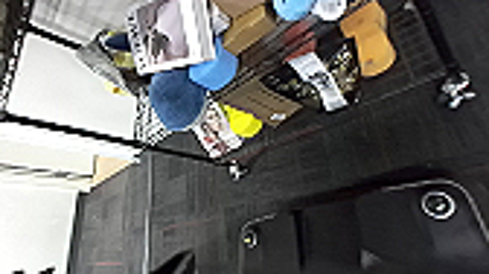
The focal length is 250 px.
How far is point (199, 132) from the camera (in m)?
1.126
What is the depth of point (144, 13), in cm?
61.3
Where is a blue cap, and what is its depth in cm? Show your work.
Location: (176, 94)
Endpoints: (154, 75), (197, 119)
Apparent size = √((197 − 154)² + (119 − 75)²) = 62 px
Real size ≈ 15.2 cm
Distance = focal length × real size ÷ apparent size = 250 × 15.2 ÷ 62 = 61.3 cm
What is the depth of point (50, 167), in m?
2.639
